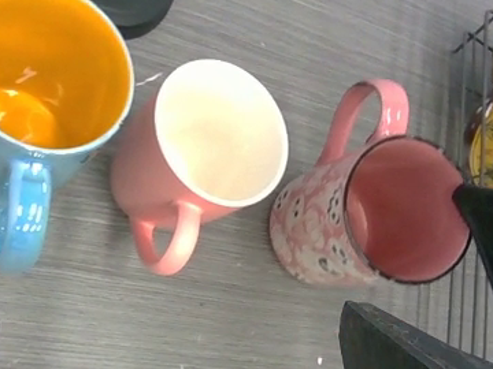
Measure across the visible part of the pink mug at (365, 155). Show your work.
Actual size ~ 12.6 cm
Opposite edges: (362, 83), (371, 281)
Size in pixels = sqrt((371 - 362)**2 + (281 - 83)**2) = 198 px
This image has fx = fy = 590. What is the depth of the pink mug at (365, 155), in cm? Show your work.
Depth = focal length * actual size / size in pixels = 590 * 12.6 / 198 = 37.5 cm
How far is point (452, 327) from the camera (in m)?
0.508
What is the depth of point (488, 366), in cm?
10.0
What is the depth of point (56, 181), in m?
0.293
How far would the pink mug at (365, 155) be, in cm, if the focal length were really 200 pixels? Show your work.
Depth = focal length * actual size / size in pixels = 200 * 12.6 / 198 = 12.7 cm
